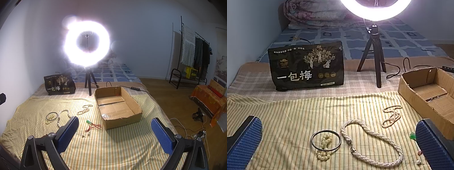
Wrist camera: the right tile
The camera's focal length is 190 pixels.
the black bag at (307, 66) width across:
142 mm
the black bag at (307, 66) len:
238 mm
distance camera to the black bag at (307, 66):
586 mm
